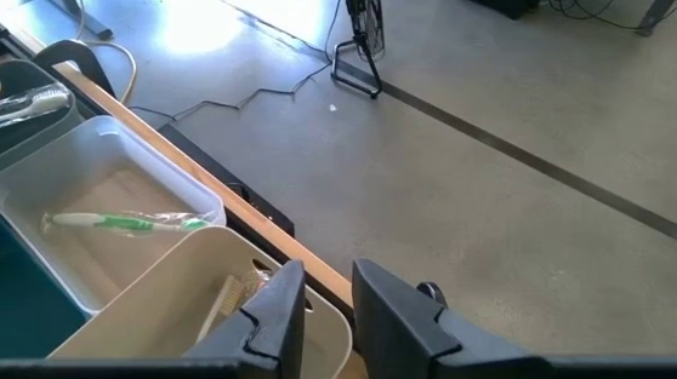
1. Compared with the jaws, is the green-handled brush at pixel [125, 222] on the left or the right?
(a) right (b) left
b
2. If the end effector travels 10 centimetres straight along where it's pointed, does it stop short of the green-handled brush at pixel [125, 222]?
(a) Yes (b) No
a
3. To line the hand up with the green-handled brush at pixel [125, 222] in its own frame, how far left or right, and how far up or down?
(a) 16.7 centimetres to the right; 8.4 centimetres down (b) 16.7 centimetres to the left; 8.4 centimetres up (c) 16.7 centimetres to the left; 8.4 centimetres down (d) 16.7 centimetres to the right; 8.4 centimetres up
c
